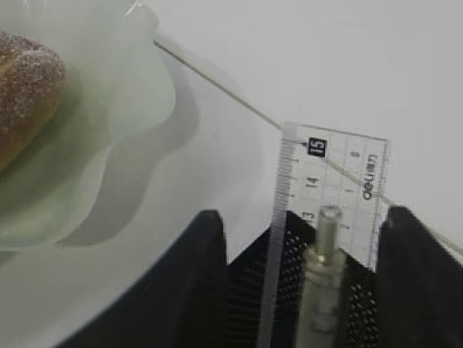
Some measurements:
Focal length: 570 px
(1) How much left-right adjustment before the fingers are lined up with the ruler at (319,184)? (Unit: millimeters) Use signs: + is right.
Solution: +6
(2) What is the forward (approach-axis) distance from the jaw tips to the ruler at (319,184)? (Unit: millimeters)
Solution: 35
